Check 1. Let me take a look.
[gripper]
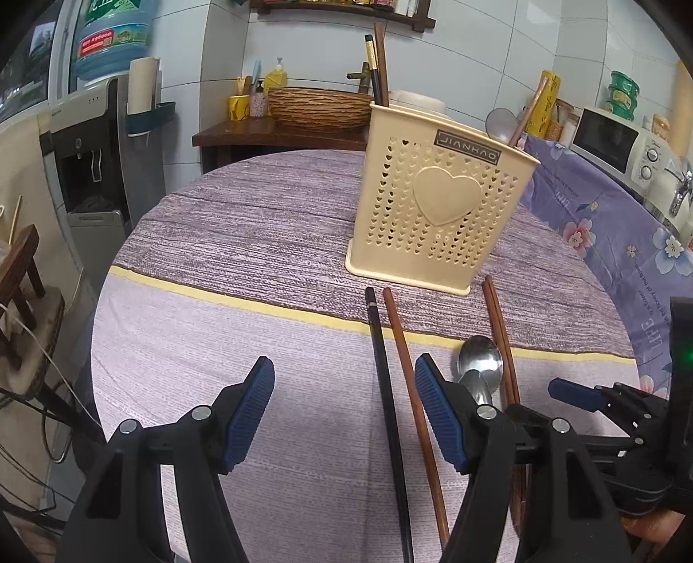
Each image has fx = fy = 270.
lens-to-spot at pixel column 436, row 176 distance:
186 millimetres
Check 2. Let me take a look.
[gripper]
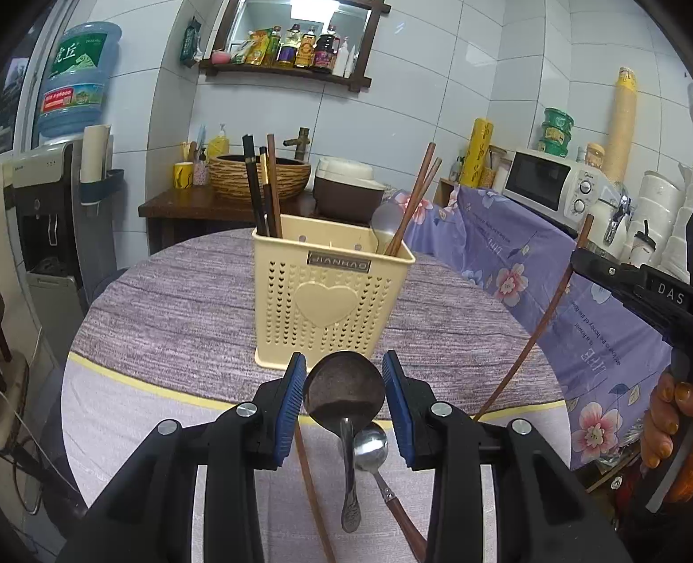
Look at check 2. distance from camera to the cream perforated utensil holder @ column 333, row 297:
244 millimetres
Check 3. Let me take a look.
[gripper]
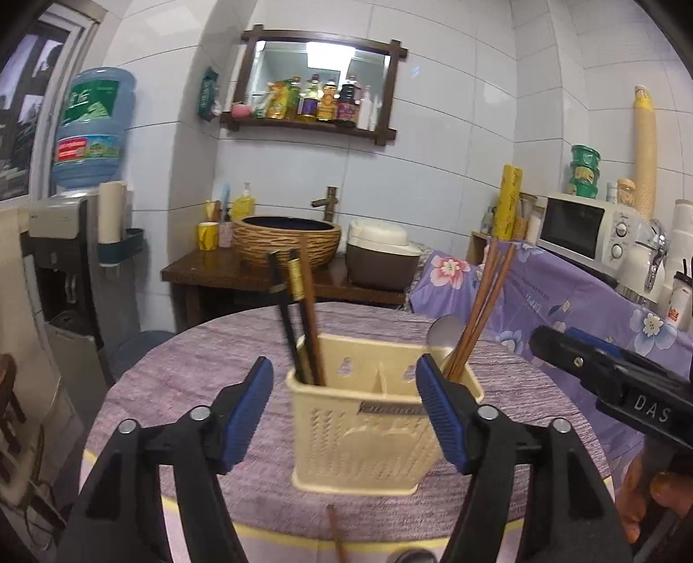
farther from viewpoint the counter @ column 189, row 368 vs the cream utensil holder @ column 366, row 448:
the counter
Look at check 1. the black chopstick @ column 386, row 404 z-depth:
163 millimetres
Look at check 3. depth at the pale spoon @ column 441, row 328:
220 millimetres
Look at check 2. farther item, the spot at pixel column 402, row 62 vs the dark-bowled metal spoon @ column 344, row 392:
the spot at pixel column 402, row 62
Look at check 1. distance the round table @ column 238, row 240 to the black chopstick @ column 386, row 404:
214 millimetres
